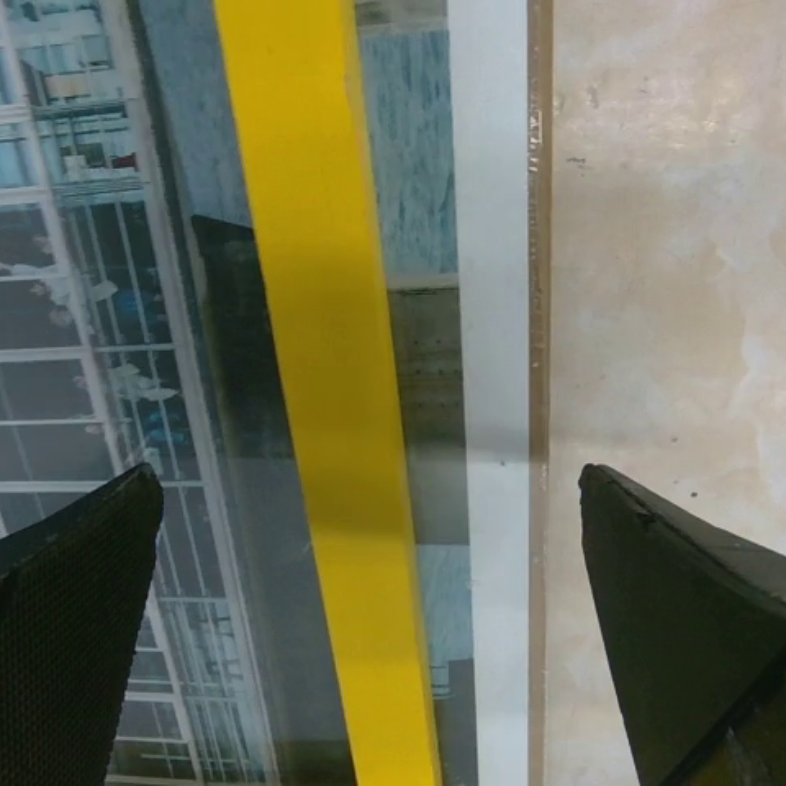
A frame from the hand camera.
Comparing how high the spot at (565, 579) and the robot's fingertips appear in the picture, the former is lower.
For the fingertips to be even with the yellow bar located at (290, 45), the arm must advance 0.047 m.
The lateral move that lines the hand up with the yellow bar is 0.015 m to the left.
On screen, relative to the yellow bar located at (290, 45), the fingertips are lower.
